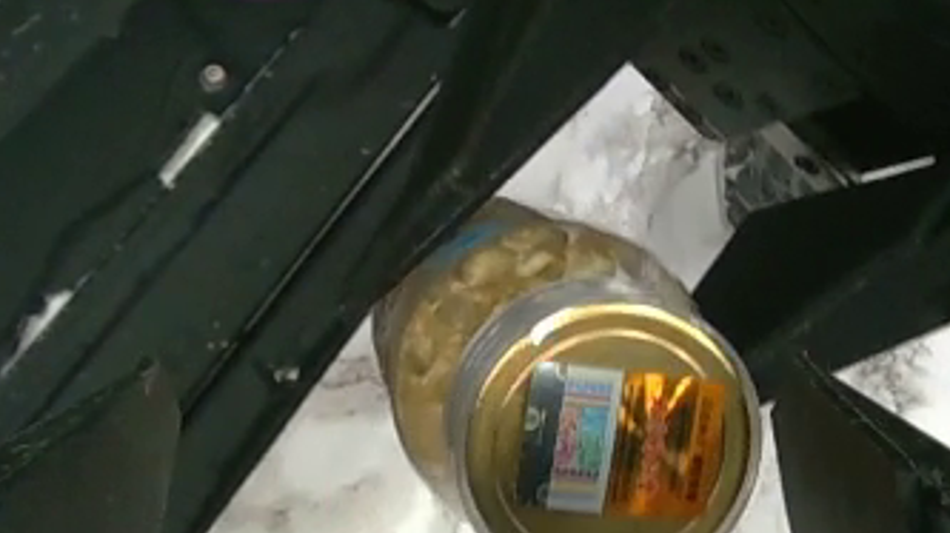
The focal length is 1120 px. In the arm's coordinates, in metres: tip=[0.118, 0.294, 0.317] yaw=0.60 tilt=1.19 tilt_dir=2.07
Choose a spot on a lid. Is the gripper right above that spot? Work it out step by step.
Lid: pixel (580, 360)
Spot straight below the gripper: (469, 401)
Offset right in the picture ≈ 0.010 m
Offset up in the picture ≈ 0.003 m
Picture right, in the arm's axes = (cos(yaw), sin(yaw)) = (cos(0.60), sin(0.60)) = (0.825, 0.565)
Picture up, in the arm's axes = (-sin(yaw), cos(yaw)) = (-0.565, 0.825)
Move = offset right × picture right + offset up × picture up = 0.010 × (0.825, 0.565) + 0.003 × (-0.565, 0.825) = (0.007, 0.008) m
New position = tip + move = (0.118, 0.294) + (0.007, 0.008) = (0.125, 0.302) m
Length of the move = √(0.007² + 0.008²) = 0.011 m
Lined up (within 0.02 m)? 0.011 < 0.02, so yes
